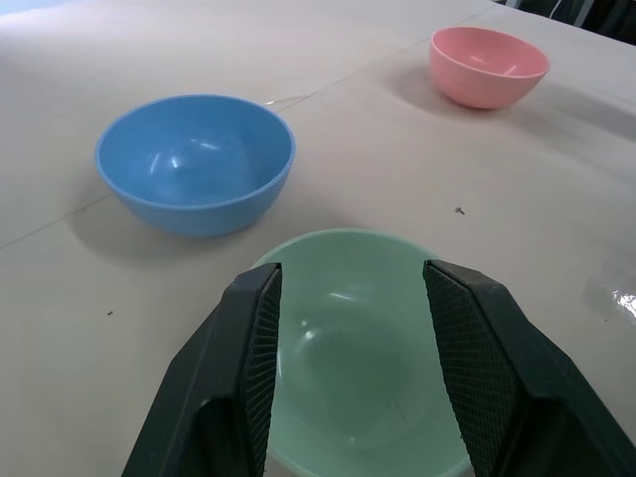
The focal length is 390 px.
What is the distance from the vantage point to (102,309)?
0.237 metres

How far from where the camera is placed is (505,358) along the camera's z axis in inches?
2.44

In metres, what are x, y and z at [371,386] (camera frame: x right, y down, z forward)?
(0.029, 0.081, 0.216)

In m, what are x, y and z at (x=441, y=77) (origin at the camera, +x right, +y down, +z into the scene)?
(0.133, -0.176, 0.420)

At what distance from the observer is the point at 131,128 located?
27.9cm

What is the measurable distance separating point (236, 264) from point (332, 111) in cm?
21.8

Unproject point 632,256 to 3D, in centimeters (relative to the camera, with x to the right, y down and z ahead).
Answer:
(25.1, 1.4, 30.9)

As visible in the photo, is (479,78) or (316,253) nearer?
(316,253)

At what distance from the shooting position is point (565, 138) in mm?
418

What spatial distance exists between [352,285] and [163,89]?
31.7 cm

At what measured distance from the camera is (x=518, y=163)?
376mm

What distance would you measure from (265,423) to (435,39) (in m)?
0.475

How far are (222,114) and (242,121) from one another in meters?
0.017

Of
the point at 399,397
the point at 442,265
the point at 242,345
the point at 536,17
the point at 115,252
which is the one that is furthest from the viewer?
the point at 536,17

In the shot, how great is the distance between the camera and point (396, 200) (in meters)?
0.324

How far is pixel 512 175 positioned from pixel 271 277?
342mm

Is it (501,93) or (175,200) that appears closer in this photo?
(175,200)

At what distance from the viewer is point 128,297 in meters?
0.244

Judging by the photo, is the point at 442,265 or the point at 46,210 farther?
the point at 46,210

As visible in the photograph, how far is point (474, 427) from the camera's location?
0.073 metres

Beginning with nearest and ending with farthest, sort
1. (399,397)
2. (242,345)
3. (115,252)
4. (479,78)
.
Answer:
(242,345) → (399,397) → (115,252) → (479,78)

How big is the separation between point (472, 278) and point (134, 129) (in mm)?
273

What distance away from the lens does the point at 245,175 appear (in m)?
0.315
